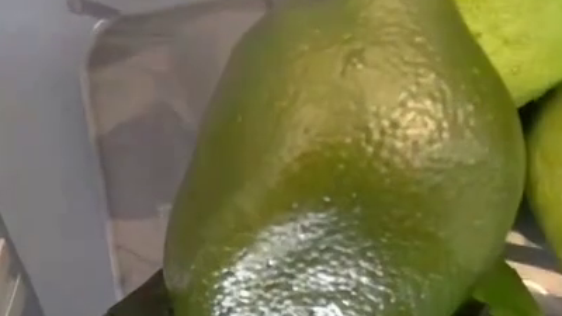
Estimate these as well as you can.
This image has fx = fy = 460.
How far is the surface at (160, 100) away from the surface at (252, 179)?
roughly 10.6cm

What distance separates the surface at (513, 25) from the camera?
8.9cm.

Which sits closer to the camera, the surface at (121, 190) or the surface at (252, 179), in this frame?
The surface at (252, 179) is nearer.

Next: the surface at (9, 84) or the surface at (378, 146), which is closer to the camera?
The surface at (378, 146), by the look of it.

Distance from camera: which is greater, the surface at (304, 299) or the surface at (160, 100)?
the surface at (160, 100)

